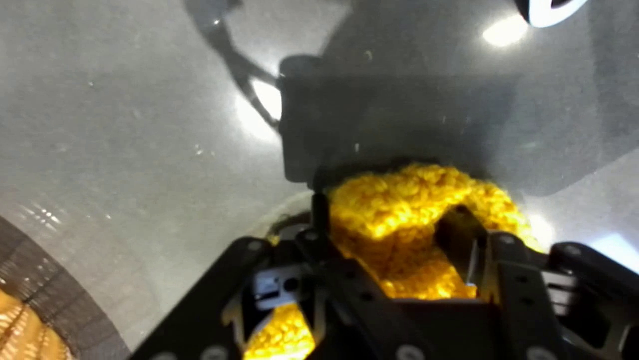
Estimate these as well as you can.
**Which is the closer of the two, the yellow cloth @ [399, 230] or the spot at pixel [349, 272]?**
the spot at pixel [349, 272]

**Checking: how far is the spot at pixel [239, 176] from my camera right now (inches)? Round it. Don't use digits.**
seven inches

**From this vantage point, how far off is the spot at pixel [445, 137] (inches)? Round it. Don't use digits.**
six inches

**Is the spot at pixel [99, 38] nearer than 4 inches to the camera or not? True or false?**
false

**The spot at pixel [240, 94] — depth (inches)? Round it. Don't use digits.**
six inches

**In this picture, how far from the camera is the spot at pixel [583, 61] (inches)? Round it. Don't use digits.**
five inches

